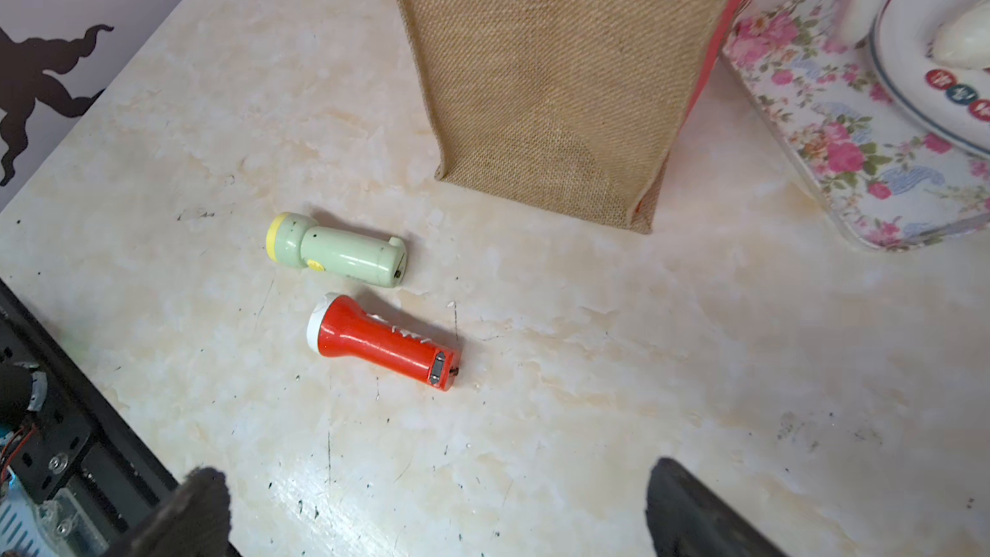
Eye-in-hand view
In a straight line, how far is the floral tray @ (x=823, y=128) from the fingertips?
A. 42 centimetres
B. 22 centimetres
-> A.
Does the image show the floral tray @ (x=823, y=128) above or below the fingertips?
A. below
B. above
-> B.
